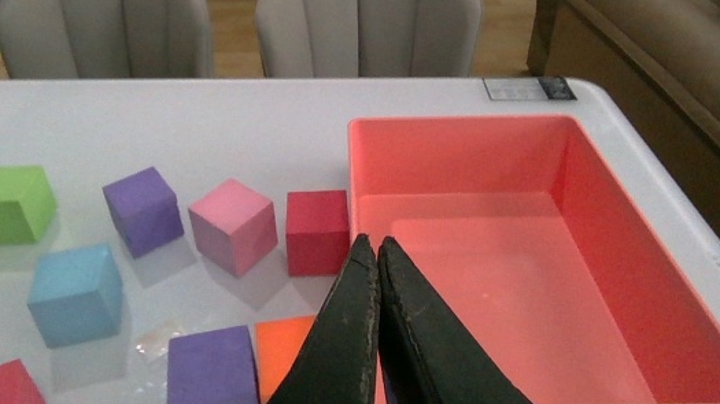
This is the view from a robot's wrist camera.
the blue block at (76, 296), width Answer: Maybe 8.4 centimeters.
